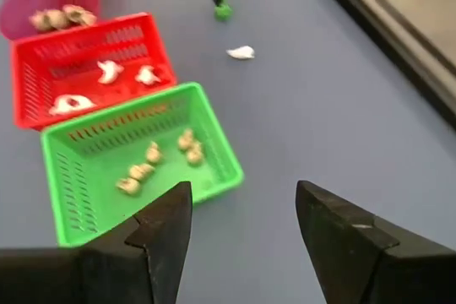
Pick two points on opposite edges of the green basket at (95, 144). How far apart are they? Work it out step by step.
Physical size ~ 15.0 cm
Edge pixels: (50, 191), (222, 130)
Apparent size = sqrt((222 - 50)**2 + (191 - 130)**2) = 182 px
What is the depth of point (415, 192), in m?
0.284
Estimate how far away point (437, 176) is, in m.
0.292
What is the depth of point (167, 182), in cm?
28.1
